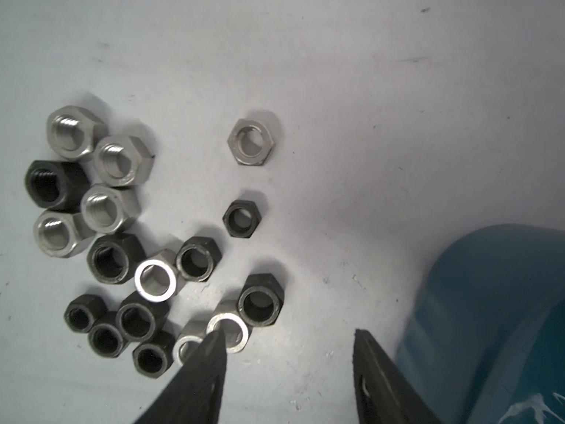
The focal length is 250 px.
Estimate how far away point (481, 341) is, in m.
0.086
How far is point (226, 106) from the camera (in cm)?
12.9
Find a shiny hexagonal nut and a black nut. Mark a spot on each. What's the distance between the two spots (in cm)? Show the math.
Shiny hexagonal nut: pixel (76, 128), depth ≈ 12.8 cm
Black nut: pixel (56, 182), depth ≈ 13.3 cm
Offset across the image ≈ 3.0 cm
Depth offset = 13.3 − 12.8 = 0.5 cm
Straight-line distance = √(offset across the image² + depth offset²) = √(3.0² + 0.5²) = 3.0 cm
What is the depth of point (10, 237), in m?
0.142
